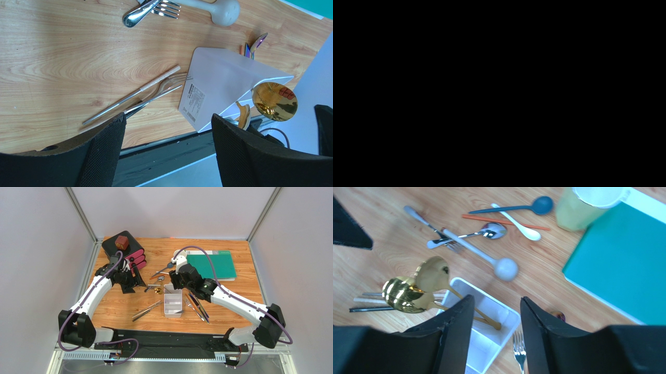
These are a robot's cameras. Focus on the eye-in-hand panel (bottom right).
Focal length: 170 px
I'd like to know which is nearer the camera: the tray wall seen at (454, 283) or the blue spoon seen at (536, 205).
The tray wall
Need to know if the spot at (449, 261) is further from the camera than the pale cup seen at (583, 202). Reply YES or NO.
YES
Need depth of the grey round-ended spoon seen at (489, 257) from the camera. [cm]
34.0 cm
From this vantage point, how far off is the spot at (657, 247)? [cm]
32.5 cm
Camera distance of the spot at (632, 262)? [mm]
322 mm
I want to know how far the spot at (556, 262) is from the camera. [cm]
34.4 cm
